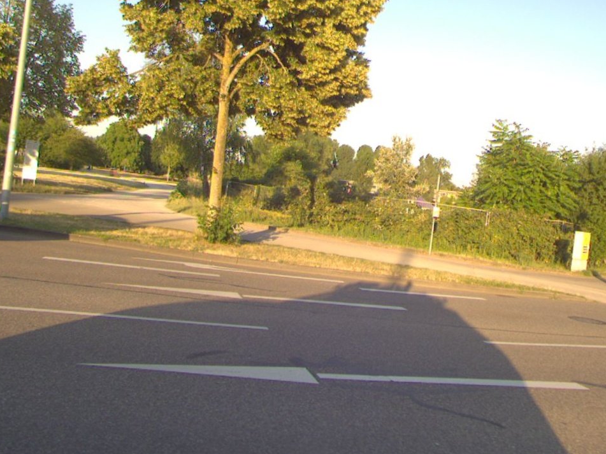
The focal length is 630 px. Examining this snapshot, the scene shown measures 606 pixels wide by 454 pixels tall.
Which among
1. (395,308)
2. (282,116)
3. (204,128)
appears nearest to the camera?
(395,308)

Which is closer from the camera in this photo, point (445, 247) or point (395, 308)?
point (395, 308)

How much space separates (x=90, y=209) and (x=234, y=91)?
22.4 ft

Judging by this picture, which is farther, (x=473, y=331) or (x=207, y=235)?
(x=207, y=235)

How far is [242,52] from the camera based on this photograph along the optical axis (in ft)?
57.2

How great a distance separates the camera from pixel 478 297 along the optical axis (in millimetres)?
14052

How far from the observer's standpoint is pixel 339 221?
28.8 meters

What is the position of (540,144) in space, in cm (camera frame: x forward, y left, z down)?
(2921, -1146, -384)

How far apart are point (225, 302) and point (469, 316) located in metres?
4.30

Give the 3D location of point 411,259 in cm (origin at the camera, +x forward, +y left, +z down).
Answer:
(2016, -353, 101)

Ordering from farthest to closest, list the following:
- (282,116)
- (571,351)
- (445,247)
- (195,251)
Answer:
(445,247) > (282,116) > (195,251) > (571,351)

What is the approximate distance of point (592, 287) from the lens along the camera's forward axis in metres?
19.2

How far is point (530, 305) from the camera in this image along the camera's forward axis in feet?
44.4

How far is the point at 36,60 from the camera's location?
24.6 metres

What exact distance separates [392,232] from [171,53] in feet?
41.9

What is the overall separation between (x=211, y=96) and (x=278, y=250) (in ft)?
14.7

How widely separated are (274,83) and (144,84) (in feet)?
11.7

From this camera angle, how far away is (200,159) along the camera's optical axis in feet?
148

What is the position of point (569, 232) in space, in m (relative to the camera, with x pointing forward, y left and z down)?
(26.28, -11.63, 0.26)

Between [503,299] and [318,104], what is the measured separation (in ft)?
21.2

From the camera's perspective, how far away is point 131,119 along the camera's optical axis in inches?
675

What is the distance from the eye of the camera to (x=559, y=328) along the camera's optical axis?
10.6 meters

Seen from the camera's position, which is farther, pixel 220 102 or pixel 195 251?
pixel 220 102
